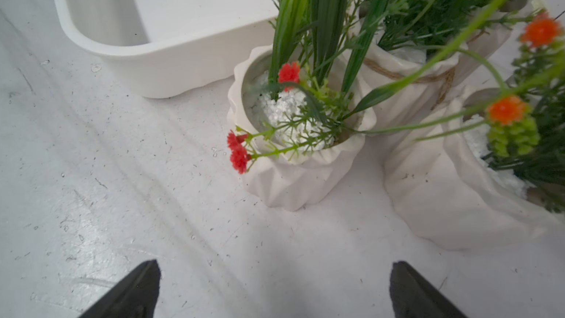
Where's the orange-flowered potted gypsophila located at (521, 168) relative to the claw, left or right? right
To point directly at the orange-flowered potted gypsophila located at (521, 168), which way does the arm need to shift in the wrist camera view, upward or downward? up
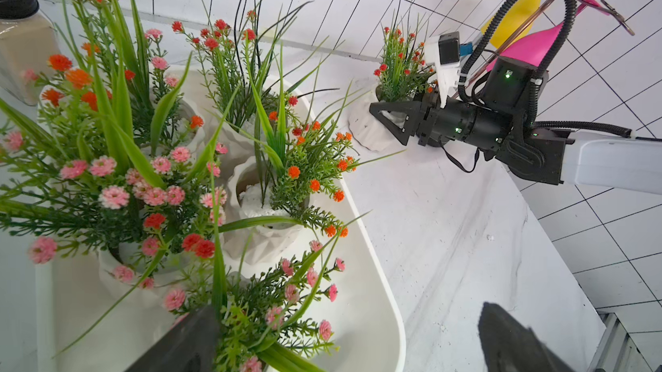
Where's the potted gypsophila located at (402, 74) relative to the claw, left or right? right
To point directly at the potted gypsophila located at (402, 74), which way does the arm need to shift in the wrist camera view, upward or downward? up
